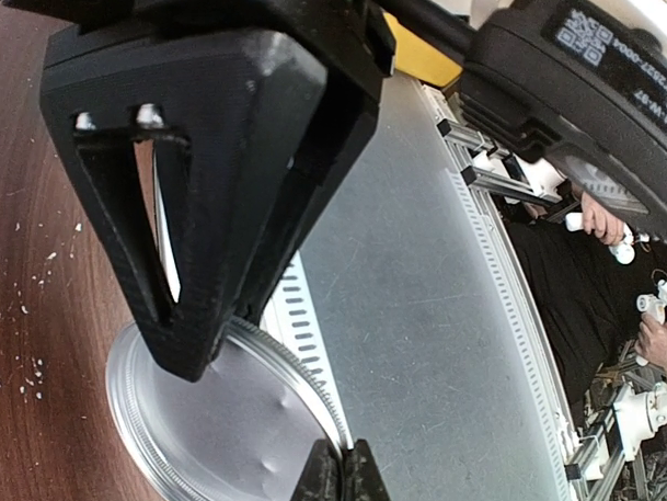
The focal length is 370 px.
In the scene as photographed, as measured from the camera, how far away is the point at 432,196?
0.535 m

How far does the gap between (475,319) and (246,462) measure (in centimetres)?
42.5

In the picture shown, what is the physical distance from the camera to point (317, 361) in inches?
12.25

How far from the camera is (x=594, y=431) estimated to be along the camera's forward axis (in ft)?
1.694

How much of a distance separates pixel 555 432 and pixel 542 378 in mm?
94

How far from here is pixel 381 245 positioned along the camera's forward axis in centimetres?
42.4

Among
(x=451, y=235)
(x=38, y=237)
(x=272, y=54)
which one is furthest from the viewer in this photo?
(x=451, y=235)

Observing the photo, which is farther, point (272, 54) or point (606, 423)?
point (606, 423)

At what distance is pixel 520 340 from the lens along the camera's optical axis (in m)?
0.509

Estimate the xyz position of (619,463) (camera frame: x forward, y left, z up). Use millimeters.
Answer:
(522, -604, -441)

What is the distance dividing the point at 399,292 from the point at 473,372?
14.4 cm

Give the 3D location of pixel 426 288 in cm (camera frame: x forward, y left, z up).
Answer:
(43.1, -11.2, -4.6)

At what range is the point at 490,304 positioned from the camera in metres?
0.498

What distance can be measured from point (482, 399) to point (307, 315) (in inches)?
9.97

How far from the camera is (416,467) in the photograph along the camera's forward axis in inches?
12.27

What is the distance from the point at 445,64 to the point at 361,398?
0.685m

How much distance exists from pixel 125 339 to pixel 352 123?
0.298 feet

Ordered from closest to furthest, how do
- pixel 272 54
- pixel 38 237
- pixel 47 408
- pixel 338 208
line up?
pixel 272 54, pixel 47 408, pixel 38 237, pixel 338 208

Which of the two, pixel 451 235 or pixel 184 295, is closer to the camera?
pixel 184 295

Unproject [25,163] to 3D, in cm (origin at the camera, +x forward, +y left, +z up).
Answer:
(23.7, 26.6, 7.8)

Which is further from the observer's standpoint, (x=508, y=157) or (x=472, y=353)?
(x=508, y=157)

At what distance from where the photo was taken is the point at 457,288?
1.537ft

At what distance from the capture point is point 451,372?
1.292ft
